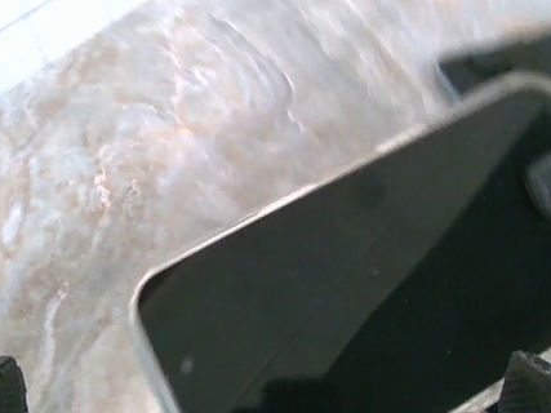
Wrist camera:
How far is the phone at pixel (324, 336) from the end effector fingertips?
It's 0.043m.
